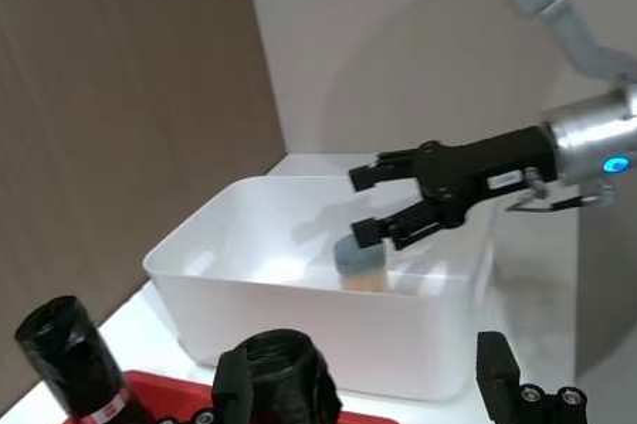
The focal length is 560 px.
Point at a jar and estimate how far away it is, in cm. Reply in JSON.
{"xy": [358, 263], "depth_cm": 51.6}
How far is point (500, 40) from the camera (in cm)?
79.6
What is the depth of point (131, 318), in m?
0.63
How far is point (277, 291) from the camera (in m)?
0.44
